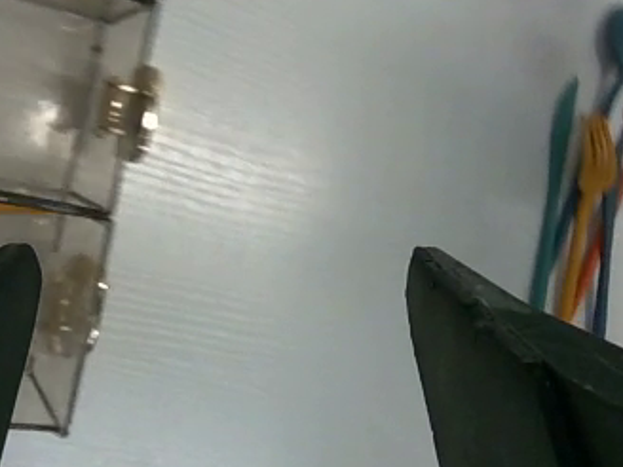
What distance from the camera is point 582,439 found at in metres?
0.077

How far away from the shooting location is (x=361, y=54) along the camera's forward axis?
37.6 centimetres

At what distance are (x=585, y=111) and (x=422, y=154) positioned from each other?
0.124 metres

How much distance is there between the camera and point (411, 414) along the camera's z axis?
0.422m

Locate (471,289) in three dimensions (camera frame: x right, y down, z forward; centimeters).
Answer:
(2.5, 0.8, 11.8)

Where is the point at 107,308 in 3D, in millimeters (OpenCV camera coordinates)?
(-92, 33, 329)

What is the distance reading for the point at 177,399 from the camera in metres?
0.352

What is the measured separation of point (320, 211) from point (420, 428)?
14.1cm

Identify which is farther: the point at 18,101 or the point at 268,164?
the point at 268,164

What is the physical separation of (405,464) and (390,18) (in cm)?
24.3

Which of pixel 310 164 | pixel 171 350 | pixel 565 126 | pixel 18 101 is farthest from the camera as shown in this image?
pixel 565 126

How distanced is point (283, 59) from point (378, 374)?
0.175m

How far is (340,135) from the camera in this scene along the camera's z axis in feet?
1.234

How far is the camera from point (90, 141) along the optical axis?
0.311 m

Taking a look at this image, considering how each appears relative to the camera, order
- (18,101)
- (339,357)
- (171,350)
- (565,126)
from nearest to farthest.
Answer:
(18,101)
(171,350)
(339,357)
(565,126)

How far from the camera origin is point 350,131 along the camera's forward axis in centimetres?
37.9

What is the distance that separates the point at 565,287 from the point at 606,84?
0.417 ft

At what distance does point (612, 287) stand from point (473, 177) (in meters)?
0.138

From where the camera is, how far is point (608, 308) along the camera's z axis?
0.491m

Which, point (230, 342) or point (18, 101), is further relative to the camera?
point (230, 342)

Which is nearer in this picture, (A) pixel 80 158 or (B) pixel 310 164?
(A) pixel 80 158

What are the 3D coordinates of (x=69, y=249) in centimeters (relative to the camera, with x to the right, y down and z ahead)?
(-10.4, 0.7, 31.1)

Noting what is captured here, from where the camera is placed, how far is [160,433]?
1.149 ft
